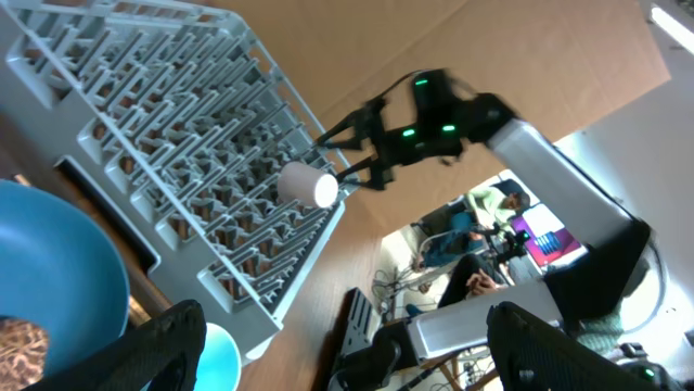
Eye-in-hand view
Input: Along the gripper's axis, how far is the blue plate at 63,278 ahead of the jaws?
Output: 19 centimetres forward.
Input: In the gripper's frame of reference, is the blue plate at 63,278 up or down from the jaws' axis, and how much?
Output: It's 14 centimetres down.
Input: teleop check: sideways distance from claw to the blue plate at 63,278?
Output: Approximately 27 centimetres left.
